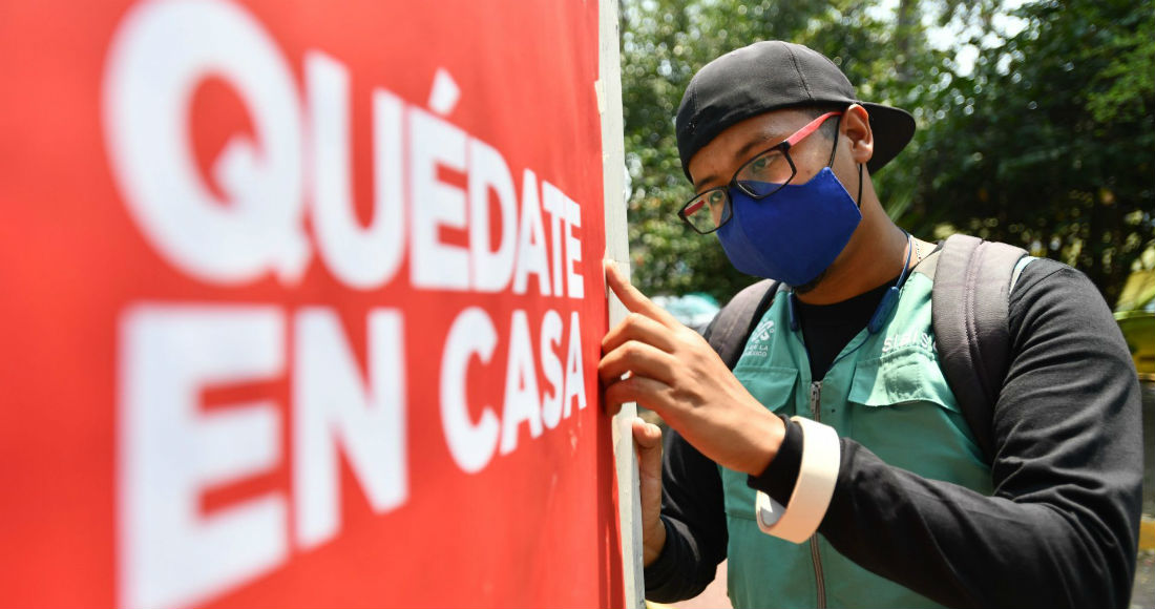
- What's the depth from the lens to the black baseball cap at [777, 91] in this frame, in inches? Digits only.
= 32.9
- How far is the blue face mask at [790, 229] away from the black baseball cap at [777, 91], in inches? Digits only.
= 5.4
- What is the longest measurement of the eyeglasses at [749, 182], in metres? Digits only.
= 0.190
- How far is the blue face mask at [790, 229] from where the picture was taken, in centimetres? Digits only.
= 84.7
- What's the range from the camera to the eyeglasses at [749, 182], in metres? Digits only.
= 0.850
